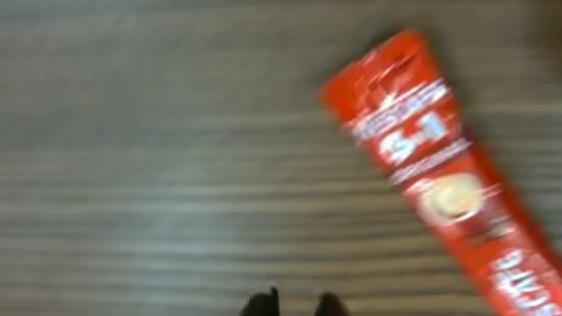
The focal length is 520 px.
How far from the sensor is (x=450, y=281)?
0.185 meters

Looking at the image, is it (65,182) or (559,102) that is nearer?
(559,102)

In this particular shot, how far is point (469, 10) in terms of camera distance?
0.468 feet

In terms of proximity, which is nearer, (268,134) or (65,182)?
(268,134)

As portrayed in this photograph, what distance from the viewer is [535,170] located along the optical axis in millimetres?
160

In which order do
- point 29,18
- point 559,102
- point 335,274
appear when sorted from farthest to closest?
1. point 335,274
2. point 29,18
3. point 559,102

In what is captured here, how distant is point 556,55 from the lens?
0.470 feet

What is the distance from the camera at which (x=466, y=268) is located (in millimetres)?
177

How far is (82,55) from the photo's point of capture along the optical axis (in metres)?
0.176

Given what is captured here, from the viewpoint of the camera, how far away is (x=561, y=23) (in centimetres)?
13.9

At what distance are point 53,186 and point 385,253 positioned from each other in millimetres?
128

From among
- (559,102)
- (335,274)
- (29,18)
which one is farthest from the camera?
(335,274)

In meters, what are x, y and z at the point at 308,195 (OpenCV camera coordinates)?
(0.010, 0.013, 0.181)

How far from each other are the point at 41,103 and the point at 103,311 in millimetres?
95

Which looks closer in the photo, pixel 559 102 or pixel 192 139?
pixel 559 102

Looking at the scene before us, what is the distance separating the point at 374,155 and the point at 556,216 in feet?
0.201

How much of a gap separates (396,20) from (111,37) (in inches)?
3.60

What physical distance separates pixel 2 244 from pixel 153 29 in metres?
0.123

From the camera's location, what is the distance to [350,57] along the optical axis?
0.156 metres

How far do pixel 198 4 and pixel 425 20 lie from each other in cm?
6.8

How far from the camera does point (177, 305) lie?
0.218 meters

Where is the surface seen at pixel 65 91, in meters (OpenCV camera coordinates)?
(-0.075, -0.024, 0.183)

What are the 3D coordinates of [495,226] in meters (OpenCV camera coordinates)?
(0.068, 0.022, 0.165)
